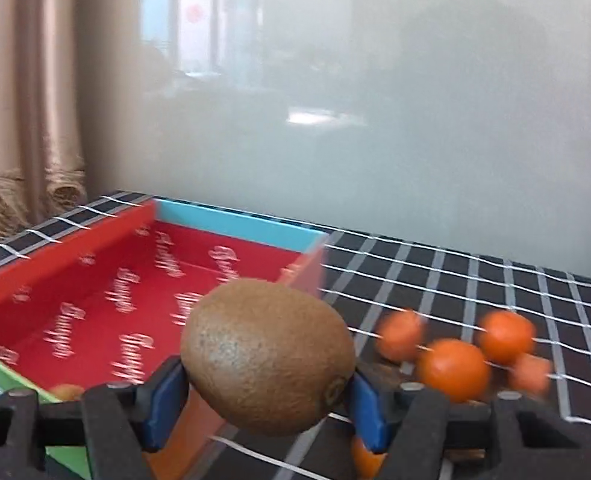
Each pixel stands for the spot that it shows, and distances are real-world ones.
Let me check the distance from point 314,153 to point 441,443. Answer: ~50.6 cm
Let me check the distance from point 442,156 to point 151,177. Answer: ~42.3 cm
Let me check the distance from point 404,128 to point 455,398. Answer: ~34.9 cm
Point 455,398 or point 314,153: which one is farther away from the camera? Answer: Point 314,153
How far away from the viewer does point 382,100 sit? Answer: ~50.3 cm
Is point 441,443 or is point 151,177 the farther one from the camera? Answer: Point 151,177
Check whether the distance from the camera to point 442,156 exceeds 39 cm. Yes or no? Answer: Yes
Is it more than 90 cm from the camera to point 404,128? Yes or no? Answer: No
